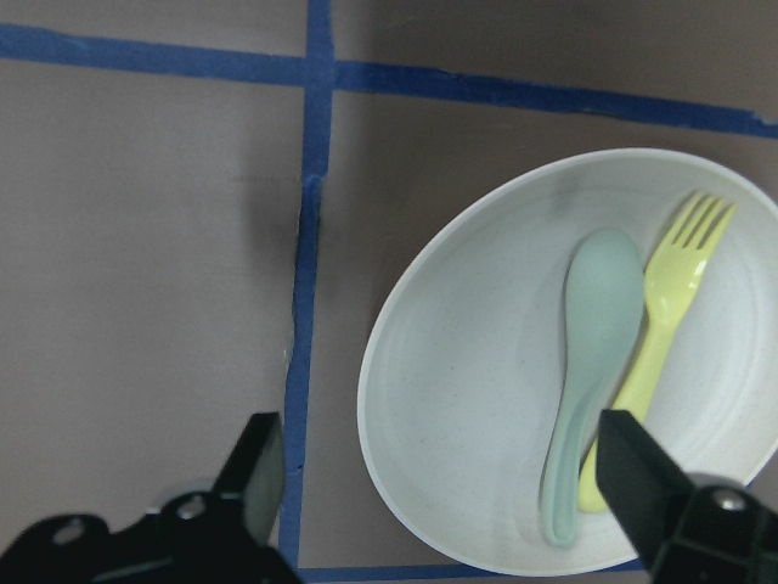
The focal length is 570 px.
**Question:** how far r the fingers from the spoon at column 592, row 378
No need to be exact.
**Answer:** 11 centimetres.

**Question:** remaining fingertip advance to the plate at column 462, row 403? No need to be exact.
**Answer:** 9 centimetres in the pointing direction.

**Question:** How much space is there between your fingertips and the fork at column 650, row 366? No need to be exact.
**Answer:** roughly 13 centimetres

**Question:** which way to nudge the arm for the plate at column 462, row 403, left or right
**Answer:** right

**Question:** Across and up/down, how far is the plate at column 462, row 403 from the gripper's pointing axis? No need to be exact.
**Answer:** Move the gripper 1 centimetre right and 3 centimetres down.

